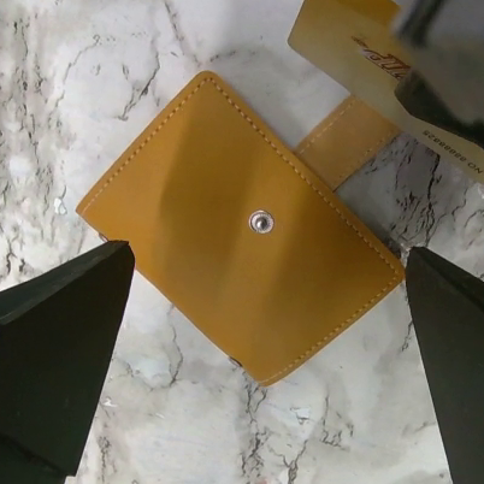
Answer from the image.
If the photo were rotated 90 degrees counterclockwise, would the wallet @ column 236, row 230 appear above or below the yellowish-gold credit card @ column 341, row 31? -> below
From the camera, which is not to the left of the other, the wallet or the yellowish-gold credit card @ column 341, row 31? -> the yellowish-gold credit card
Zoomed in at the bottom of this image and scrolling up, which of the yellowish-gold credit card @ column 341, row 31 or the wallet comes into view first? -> the wallet
